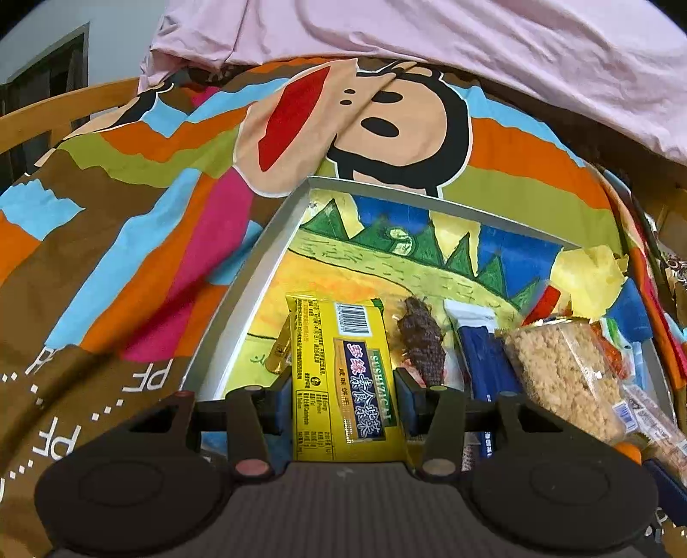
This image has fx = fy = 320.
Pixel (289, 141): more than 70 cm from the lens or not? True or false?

False

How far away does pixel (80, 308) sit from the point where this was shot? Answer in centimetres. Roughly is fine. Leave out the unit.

16

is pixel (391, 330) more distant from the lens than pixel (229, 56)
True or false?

False

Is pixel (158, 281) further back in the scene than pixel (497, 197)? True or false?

False

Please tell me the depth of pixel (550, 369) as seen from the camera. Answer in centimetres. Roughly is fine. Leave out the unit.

16

